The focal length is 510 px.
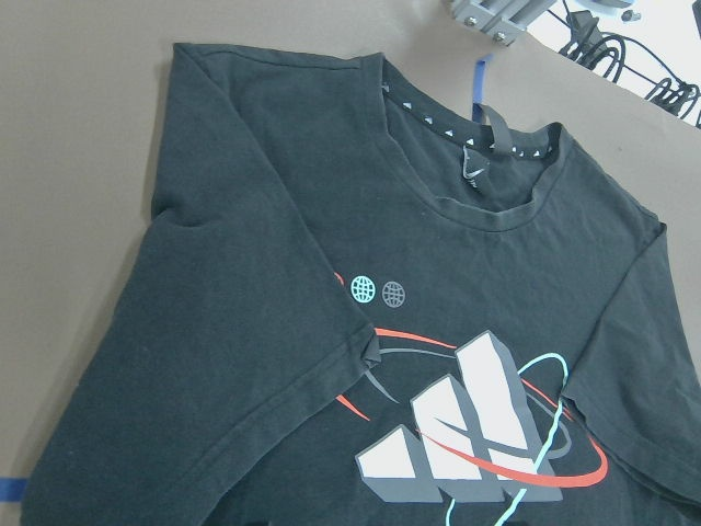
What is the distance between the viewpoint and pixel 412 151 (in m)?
0.379

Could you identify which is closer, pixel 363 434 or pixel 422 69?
pixel 363 434

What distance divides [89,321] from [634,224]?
46.7 centimetres

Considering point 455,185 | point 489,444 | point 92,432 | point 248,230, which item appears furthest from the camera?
point 455,185

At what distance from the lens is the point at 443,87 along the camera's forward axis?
41.2 centimetres

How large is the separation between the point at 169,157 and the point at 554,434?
12.94 inches

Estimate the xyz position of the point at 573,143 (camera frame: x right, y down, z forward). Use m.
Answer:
(0.200, -0.110, 0.457)

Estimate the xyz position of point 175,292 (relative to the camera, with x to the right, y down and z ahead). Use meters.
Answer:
(-0.095, 0.014, 0.276)

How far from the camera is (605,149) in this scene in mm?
495

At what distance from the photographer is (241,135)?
12.41 inches

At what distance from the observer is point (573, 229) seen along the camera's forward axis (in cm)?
44.2

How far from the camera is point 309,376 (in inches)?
11.88

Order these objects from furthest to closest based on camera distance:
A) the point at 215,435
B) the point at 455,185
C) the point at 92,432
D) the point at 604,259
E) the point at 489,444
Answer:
the point at 604,259 → the point at 455,185 → the point at 489,444 → the point at 215,435 → the point at 92,432

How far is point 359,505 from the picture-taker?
11.67 inches

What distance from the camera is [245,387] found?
0.925 feet

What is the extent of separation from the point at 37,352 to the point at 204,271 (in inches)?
3.50

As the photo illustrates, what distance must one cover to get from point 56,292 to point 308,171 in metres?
0.162

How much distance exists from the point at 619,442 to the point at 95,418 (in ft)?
1.227

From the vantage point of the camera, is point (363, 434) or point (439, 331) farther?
point (439, 331)

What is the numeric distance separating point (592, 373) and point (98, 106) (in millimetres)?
394

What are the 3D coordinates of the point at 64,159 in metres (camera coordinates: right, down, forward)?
(-0.151, -0.056, 0.268)

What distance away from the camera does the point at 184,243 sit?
0.284 meters

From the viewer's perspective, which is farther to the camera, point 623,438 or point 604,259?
point 604,259
